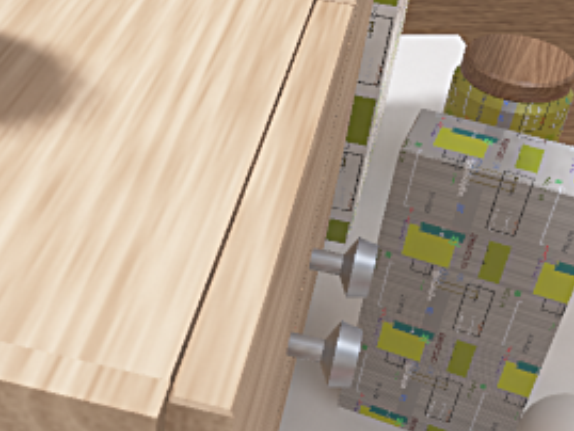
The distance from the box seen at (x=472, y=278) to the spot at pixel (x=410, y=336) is 5.1 centimetres.
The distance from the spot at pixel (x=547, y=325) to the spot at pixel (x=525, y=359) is 2.5 centimetres.
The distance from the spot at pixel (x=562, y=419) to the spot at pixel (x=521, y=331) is 5.5 centimetres.
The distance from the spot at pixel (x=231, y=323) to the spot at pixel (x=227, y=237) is 3.9 centimetres.
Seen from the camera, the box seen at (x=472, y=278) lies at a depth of 51.4 centimetres.
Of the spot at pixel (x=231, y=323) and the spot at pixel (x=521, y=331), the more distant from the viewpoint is the spot at pixel (x=521, y=331).
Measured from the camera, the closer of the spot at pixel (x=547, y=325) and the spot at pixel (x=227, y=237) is the spot at pixel (x=227, y=237).
